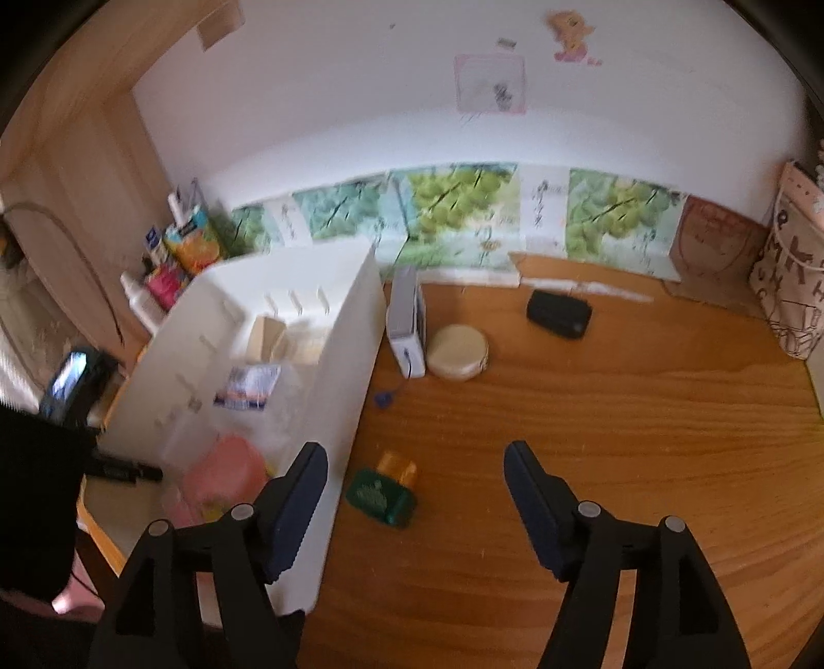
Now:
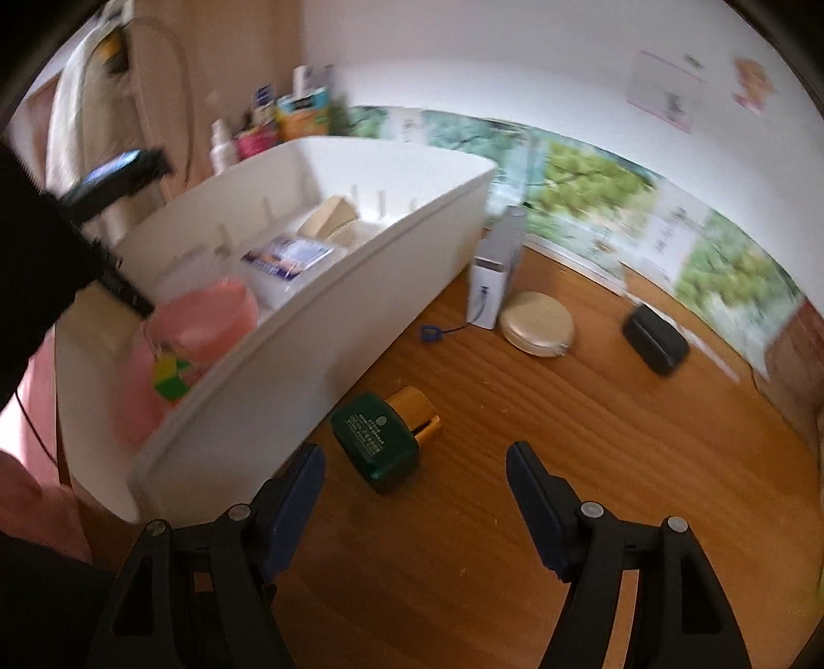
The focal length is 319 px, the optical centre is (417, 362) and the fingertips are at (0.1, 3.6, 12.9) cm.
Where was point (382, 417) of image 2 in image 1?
[377, 481]
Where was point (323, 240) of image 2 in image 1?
[268, 361]
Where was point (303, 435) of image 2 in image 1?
[331, 517]
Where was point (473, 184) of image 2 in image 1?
[365, 266]
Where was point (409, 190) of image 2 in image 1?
[314, 282]
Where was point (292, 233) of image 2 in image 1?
[241, 363]
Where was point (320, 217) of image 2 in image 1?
[256, 342]
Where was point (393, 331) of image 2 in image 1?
[357, 410]
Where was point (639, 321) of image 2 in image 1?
[539, 307]
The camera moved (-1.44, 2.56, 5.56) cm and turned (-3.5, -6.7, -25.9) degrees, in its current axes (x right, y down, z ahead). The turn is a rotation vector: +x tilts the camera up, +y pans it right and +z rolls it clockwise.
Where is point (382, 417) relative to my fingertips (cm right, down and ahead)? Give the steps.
Match in image 1: (377, 481)
Lens distortion: too large to triangulate
Depth by eye ≈ 13.4 cm
Right of the camera = (x - centre x) · depth / focal length = (382 - 417) · 13.4 / 319 = -1.5 cm
Down from the camera = (y - centre y) · depth / focal length = (417 - 362) · 13.4 / 319 = 2.3 cm
From the fingertips = (right, down, depth) - fingertips = (-1.5, 2.3, 13.4) - (0.1, 3.6, 12.9) = (-1.6, -1.3, 0.5) cm
Between the fingers? maybe
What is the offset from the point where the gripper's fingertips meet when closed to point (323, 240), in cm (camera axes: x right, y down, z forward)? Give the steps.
Match in image 1: (268, 361)
Lens distortion: too large to triangulate
Depth by eye ≈ 22.7 cm
Right of the camera ≈ -7.2 cm
Down from the camera ≈ -9.5 cm
From the fingertips = (right, down, depth) - fingertips = (-7.2, -9.5, 22.7) - (0.1, 3.6, 12.9) = (-7.3, -13.1, 9.8) cm
Between the fingers? no
